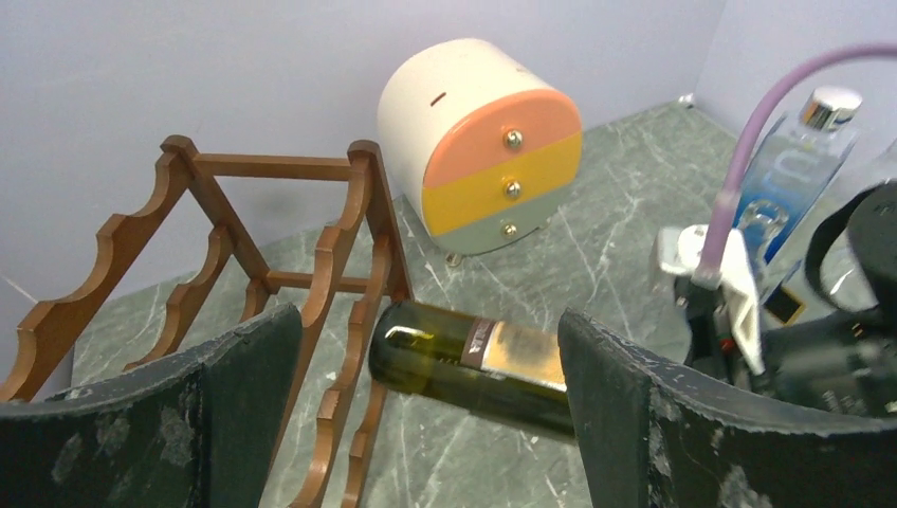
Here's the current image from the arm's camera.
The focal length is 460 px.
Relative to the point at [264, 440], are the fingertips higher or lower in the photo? higher
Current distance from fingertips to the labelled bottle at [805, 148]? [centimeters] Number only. 39.7
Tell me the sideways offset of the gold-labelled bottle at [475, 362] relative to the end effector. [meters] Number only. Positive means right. +0.025
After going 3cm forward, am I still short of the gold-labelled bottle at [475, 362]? yes
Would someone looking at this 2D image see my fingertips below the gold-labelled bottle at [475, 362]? no
